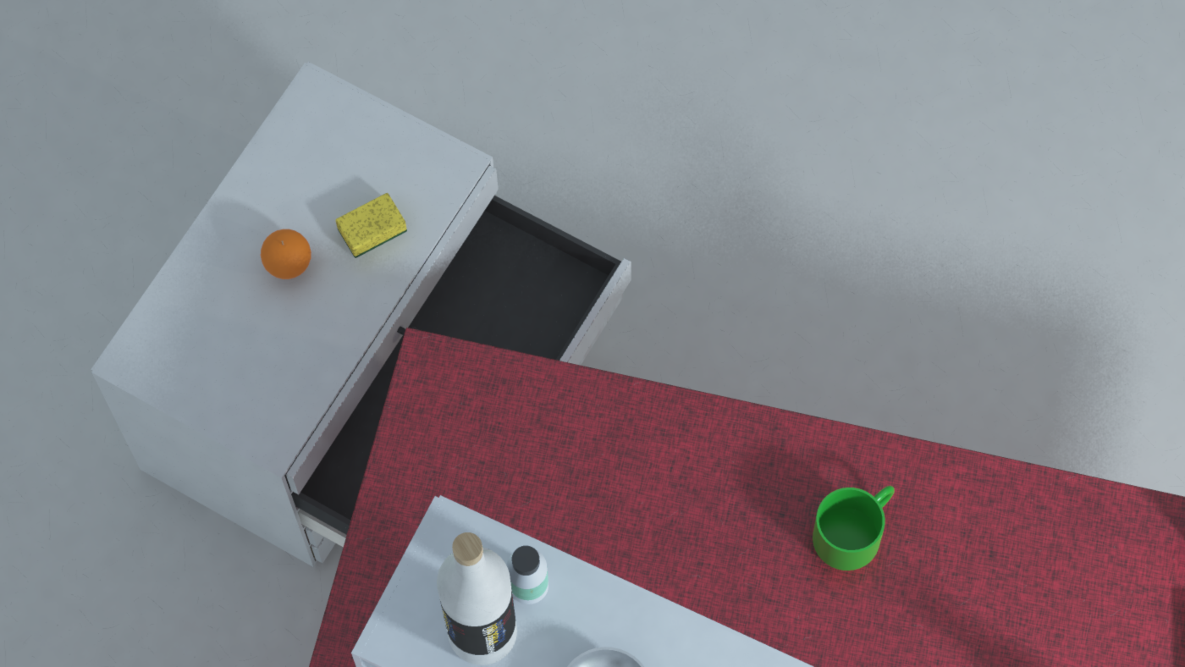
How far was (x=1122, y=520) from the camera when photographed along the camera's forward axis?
3.47 metres

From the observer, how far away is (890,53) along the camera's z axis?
4416mm

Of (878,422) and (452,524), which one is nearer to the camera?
(452,524)

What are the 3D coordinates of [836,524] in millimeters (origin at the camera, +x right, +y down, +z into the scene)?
(318, 248, 3467)

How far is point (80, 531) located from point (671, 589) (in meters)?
1.12

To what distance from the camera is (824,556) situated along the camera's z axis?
3432mm

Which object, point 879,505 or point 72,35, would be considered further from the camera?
point 72,35

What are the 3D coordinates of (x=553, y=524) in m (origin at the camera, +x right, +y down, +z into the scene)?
(-0.050, 0.249, 3.476)

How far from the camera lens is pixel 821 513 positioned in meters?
3.44

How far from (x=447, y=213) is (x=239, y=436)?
17.52 inches

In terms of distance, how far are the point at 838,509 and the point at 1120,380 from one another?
89.0 cm

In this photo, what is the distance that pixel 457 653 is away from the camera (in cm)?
291.0

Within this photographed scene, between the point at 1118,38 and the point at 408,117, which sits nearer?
the point at 408,117

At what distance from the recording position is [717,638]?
115.11 inches

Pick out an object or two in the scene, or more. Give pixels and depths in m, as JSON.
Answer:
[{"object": "bottle", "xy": [527, 575], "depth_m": 2.867}]

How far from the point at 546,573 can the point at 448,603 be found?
17.9cm

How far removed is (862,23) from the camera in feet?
14.56

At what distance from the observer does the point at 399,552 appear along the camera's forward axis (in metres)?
3.46
